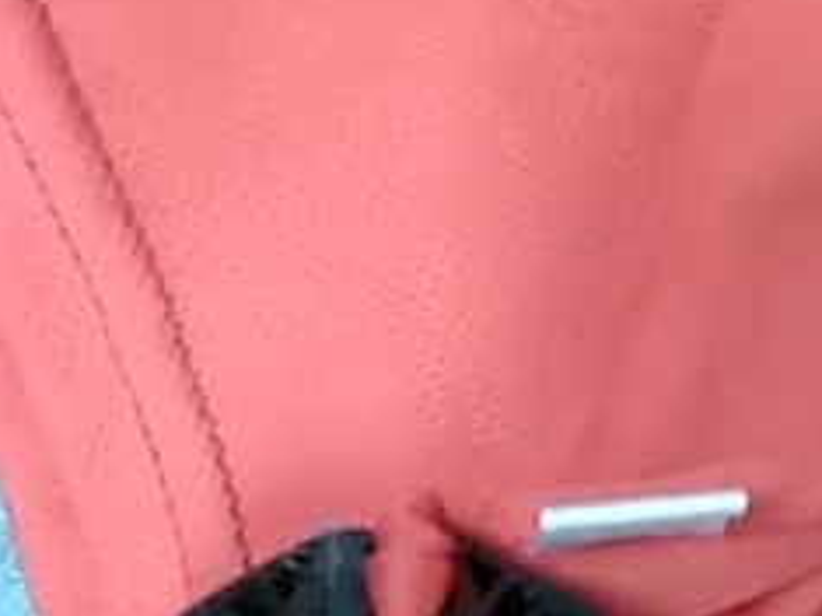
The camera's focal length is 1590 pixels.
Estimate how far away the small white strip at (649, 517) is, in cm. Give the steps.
True span ≈ 1.8 cm
Opposite edges: (542, 529), (747, 507)
Span in the image = √((747 - 542)² + (529 - 507)²) = 206 px
Distance = focal length × true span / span in the image = 1590 × 1.8 / 206 = 13.9 cm
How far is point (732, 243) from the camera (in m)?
0.135
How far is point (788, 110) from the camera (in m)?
0.131
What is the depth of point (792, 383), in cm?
13.8
